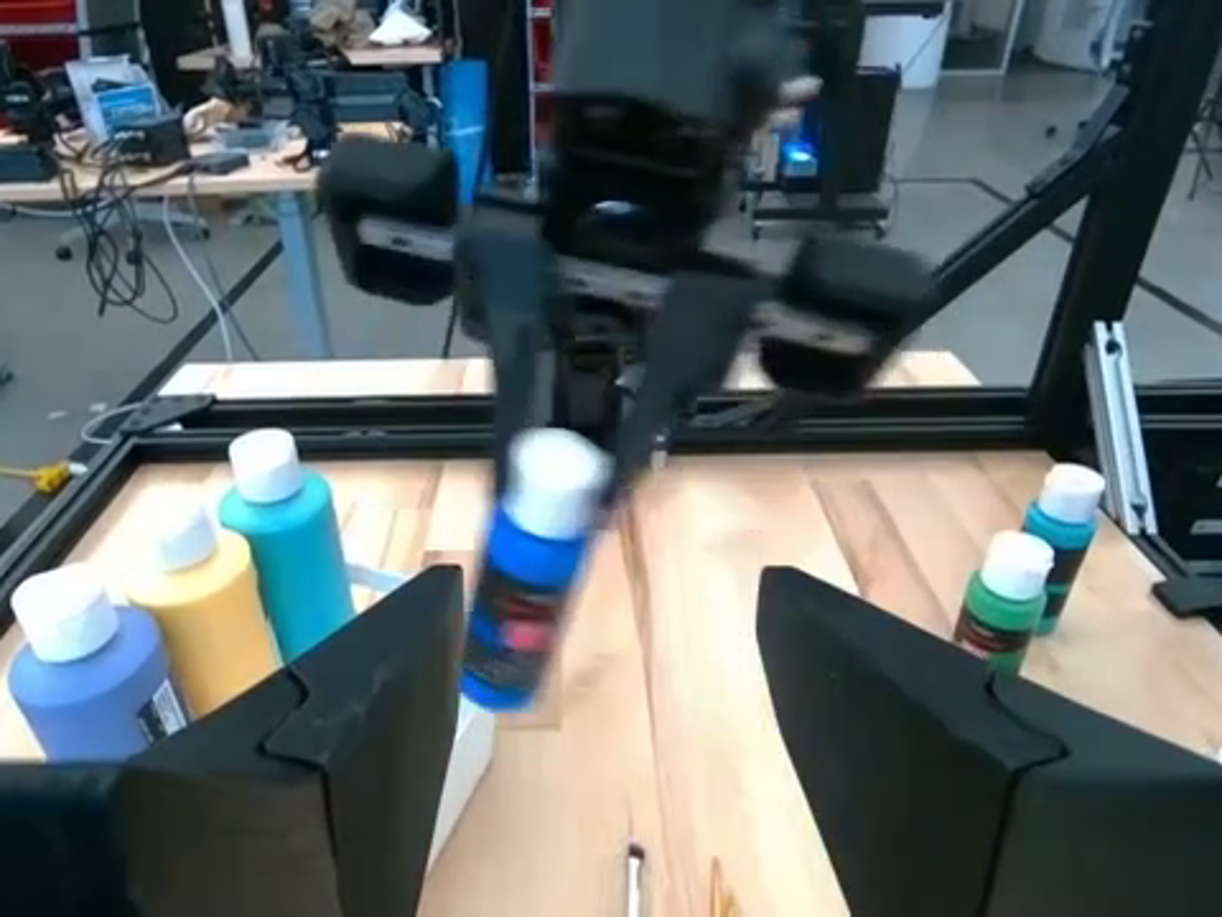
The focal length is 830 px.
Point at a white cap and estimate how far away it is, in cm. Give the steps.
Location: (62, 602)
Opposite edges: (24, 634), (106, 592)
Span in pixels = sqrt((106 - 24)^2 + (634 - 592)^2) = 92 px
Actual span ≈ 2.9 cm
Depth = focal length * actual span / span in pixels = 830 * 2.9 / 92 = 26.2 cm
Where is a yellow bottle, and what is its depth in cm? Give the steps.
Location: (192, 584)
Opposite edges: (160, 627), (256, 574)
Span in pixels = sqrt((256 - 160)^2 + (627 - 574)^2) = 110 px
Actual span ≈ 3.9 cm
Depth = focal length * actual span / span in pixels = 830 * 3.9 / 110 = 29.4 cm
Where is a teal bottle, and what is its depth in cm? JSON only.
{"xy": [276, 510], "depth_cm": 34.9}
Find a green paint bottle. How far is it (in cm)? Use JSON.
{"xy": [1006, 599], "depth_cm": 39.4}
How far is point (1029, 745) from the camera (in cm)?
6.0
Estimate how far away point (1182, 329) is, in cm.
283.7
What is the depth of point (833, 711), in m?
0.084
